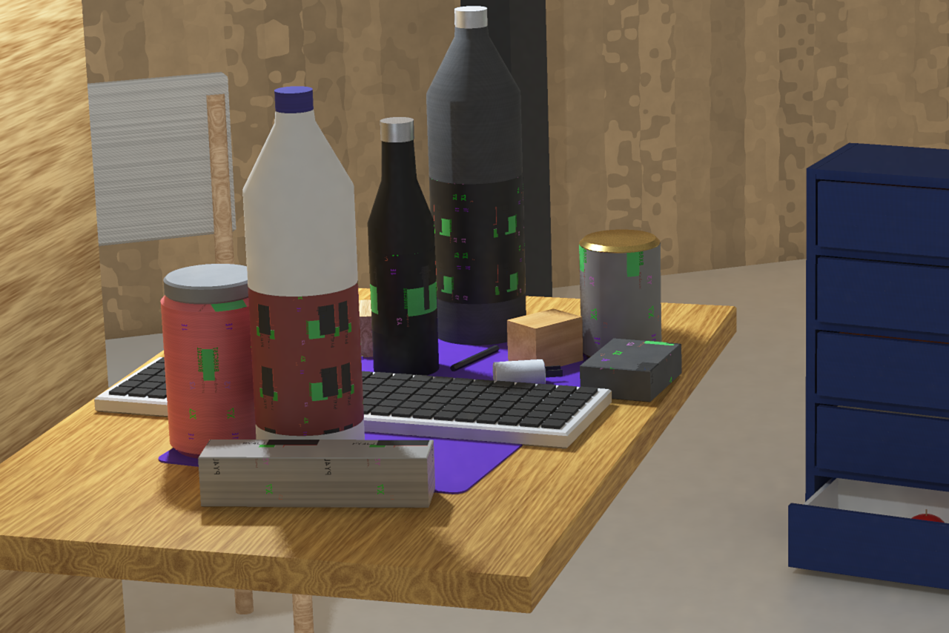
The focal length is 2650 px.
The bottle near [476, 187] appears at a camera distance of 2.5 m.
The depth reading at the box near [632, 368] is 2.3 m.
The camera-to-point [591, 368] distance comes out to 2.3 m.
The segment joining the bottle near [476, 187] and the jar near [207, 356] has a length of 0.4 m.
